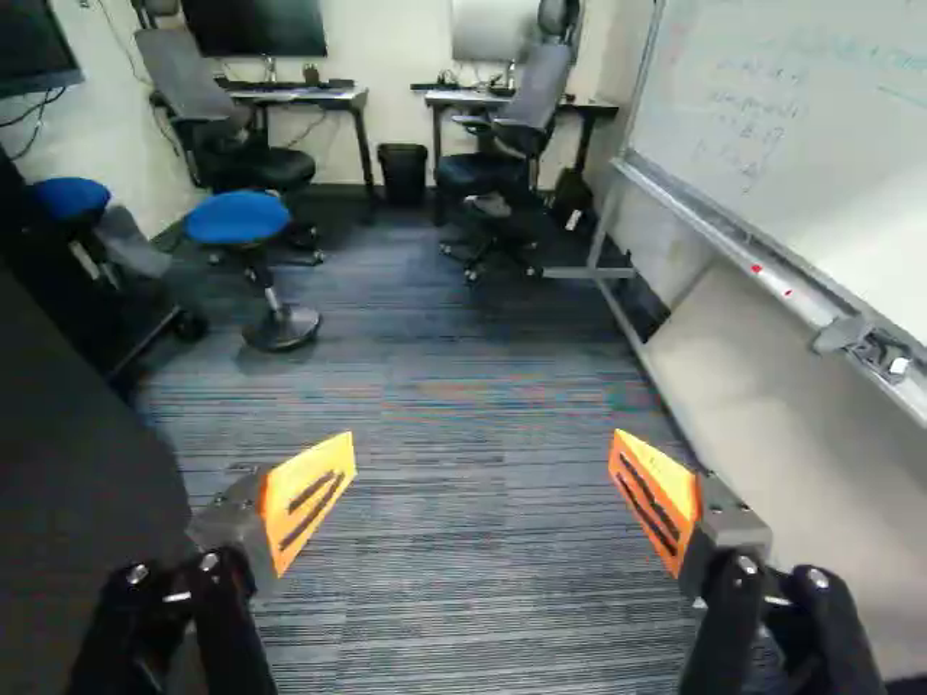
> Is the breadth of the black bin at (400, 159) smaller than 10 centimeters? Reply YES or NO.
NO
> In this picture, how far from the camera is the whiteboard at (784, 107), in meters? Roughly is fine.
0.77 meters
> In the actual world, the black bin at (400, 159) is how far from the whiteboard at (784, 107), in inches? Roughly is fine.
92 inches
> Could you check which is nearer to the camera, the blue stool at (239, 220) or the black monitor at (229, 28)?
the blue stool
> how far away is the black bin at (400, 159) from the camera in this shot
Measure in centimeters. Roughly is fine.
252 centimeters
